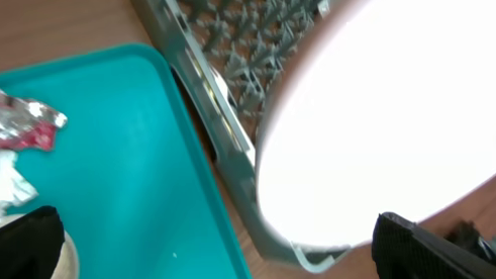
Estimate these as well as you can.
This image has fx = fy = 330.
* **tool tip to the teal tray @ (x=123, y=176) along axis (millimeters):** 278
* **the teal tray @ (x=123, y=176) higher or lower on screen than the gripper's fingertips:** higher
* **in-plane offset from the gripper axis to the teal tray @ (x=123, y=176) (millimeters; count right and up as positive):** [-125, -199]
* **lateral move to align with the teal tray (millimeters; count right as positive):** -125
